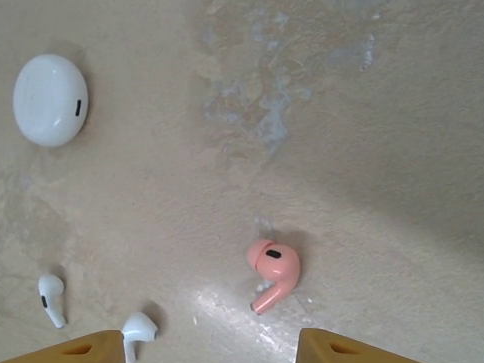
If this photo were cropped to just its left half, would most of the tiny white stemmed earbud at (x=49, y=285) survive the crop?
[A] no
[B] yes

B

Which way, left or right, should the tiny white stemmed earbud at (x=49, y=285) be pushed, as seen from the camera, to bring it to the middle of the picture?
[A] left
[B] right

B

